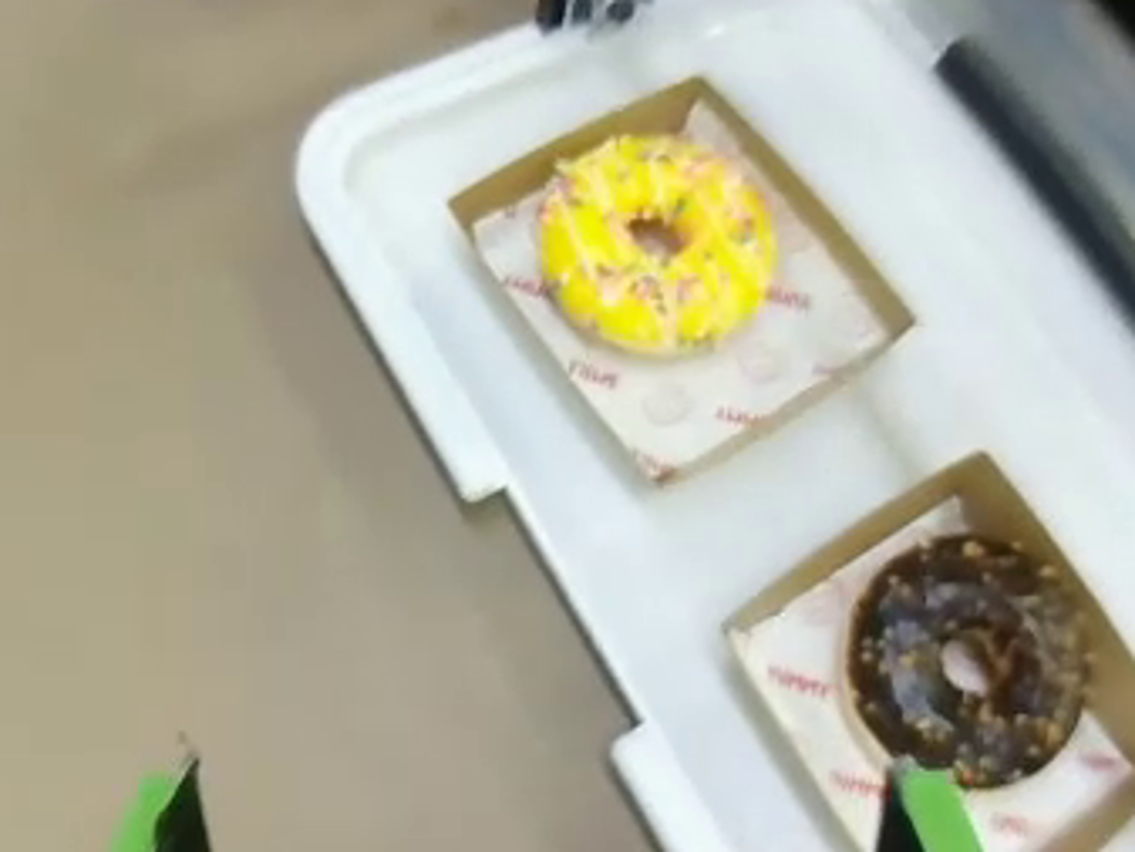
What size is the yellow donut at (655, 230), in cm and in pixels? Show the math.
Physical size ≈ 9.2 cm
Edge pixels: (540, 244), (772, 244)
Size in pixels = 772 − 540 = 232 px
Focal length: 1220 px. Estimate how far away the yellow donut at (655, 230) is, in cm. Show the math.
Depth = focal length × physical size ÷ size in pixels = 1220 × 9.2 ÷ 232 = 48.4 cm
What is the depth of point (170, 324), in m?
0.477
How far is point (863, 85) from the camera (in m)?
0.532
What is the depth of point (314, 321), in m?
0.481
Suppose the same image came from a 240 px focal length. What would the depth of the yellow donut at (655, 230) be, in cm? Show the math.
Depth = focal length × physical size ÷ size in pixels = 240 × 9.2 ÷ 232 = 9.5 cm
